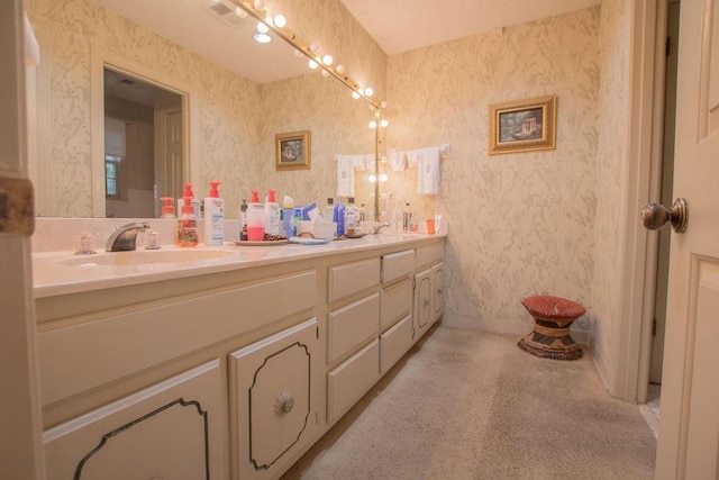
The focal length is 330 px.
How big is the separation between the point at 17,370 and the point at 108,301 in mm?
316

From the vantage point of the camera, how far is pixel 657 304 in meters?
1.63

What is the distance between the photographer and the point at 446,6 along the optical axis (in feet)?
7.04

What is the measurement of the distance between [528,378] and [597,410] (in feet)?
1.08

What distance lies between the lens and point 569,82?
87.5 inches

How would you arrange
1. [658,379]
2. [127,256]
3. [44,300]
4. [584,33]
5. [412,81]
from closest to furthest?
[44,300] → [127,256] → [658,379] → [584,33] → [412,81]

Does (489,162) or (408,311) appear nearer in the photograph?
(408,311)

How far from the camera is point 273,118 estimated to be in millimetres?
1601

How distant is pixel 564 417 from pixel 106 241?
1.83 m

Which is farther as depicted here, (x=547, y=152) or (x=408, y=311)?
(x=547, y=152)

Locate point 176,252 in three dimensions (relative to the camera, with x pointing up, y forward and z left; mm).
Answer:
(-39, 1064, 581)

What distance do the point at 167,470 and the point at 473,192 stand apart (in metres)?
2.36

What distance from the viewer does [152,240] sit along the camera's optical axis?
43.1 inches

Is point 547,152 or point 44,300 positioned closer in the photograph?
point 44,300

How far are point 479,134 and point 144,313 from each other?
8.02ft

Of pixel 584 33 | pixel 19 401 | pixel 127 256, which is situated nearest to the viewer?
pixel 19 401

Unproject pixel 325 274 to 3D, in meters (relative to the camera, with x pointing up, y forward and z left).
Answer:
(-0.12, 1.11, 0.11)

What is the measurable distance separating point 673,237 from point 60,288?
39.7 inches

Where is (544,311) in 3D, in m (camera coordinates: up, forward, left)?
(-0.44, 2.04, -1.13)

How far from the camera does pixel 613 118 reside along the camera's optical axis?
173cm

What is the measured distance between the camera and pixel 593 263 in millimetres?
2201

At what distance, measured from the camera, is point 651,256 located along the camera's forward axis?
1436 millimetres

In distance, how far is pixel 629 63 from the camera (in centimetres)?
146
